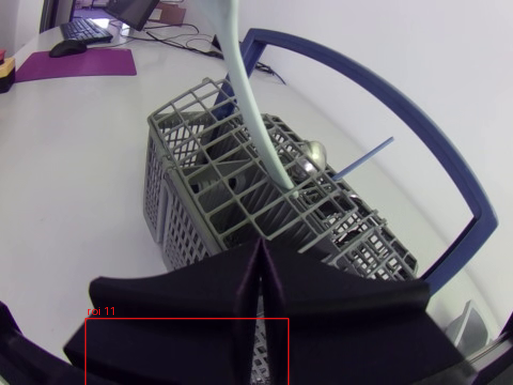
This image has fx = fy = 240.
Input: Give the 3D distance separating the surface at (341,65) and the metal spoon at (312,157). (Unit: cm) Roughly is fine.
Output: 8
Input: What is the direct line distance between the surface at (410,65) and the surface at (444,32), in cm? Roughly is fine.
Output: 15
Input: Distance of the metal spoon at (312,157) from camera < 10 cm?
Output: Nope.
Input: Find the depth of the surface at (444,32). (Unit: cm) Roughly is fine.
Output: 38
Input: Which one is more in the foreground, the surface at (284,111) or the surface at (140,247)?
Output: surface at (140,247)
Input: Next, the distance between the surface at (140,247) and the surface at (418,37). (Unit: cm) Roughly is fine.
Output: 76
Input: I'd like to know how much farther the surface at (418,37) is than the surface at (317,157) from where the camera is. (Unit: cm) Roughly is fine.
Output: 26
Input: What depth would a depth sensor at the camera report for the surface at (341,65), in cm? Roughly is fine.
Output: 12
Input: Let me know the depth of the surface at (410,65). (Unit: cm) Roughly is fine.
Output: 49
